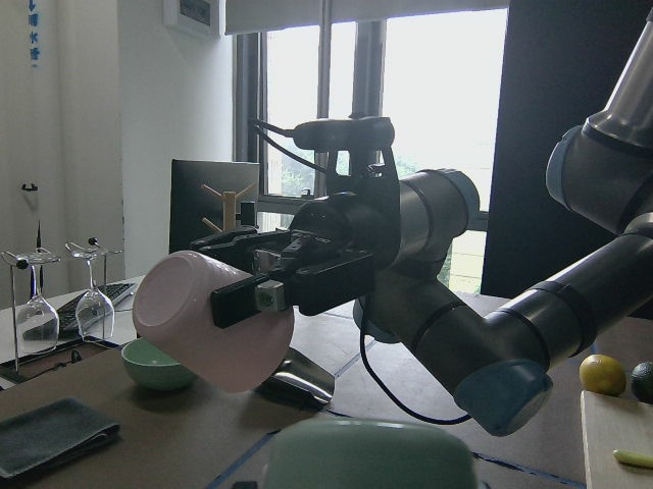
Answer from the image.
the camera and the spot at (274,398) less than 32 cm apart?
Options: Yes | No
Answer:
No
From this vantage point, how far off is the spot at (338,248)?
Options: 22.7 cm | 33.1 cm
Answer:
33.1 cm
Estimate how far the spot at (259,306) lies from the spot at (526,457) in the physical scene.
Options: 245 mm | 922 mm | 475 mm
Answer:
475 mm
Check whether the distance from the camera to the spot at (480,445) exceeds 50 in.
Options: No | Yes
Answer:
No
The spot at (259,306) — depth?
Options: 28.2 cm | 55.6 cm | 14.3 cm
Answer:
28.2 cm
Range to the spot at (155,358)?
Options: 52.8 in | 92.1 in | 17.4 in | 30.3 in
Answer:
30.3 in
